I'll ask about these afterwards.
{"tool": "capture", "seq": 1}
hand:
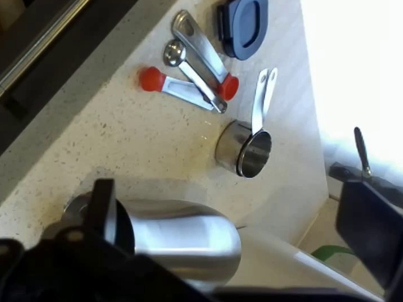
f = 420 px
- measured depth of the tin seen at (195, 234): 336 millimetres
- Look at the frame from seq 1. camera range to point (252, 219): 595 millimetres
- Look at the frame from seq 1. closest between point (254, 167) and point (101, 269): Point (101, 269)
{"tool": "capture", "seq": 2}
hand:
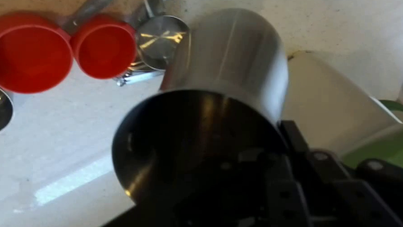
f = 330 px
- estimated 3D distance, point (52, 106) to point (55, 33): 121 millimetres
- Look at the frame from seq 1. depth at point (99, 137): 301 millimetres
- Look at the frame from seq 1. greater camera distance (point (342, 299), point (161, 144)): Point (161, 144)
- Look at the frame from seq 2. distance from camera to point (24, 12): 311 millimetres
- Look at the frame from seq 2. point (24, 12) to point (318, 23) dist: 367 millimetres
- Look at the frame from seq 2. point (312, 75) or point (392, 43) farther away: Point (392, 43)
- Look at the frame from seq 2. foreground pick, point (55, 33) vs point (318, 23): Point (55, 33)
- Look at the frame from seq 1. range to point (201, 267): 340 millimetres
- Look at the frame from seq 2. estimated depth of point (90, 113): 443 millimetres
